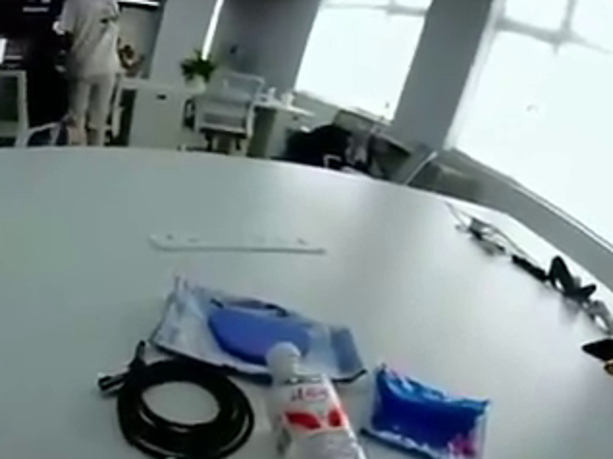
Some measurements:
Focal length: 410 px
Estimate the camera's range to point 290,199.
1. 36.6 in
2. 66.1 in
1
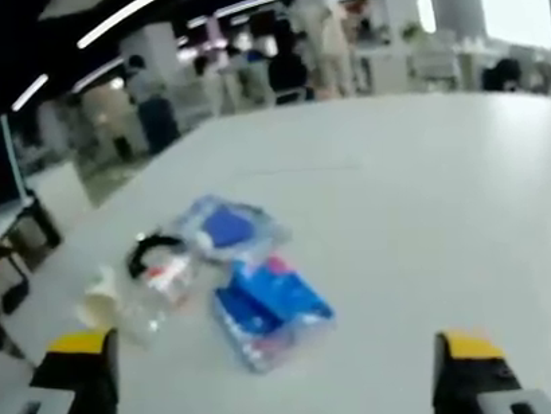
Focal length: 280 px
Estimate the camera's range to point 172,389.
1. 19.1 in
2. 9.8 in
2
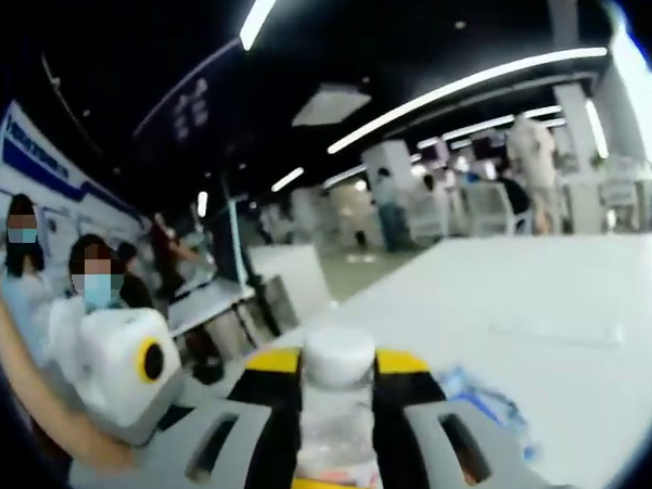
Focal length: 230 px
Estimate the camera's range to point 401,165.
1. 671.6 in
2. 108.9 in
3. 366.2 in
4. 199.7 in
4
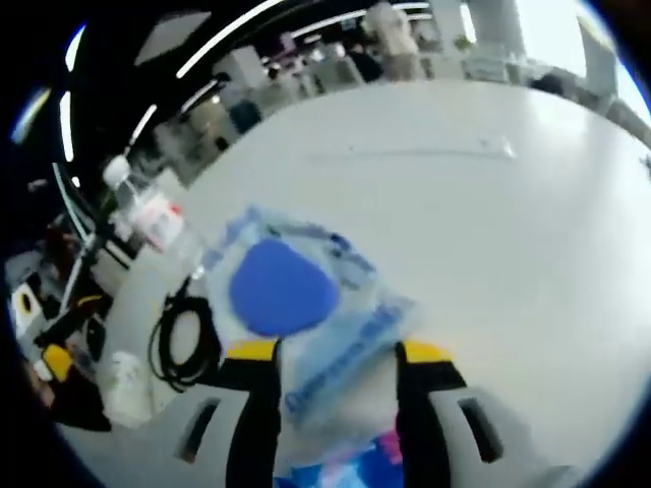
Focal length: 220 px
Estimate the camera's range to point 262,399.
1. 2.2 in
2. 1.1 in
1
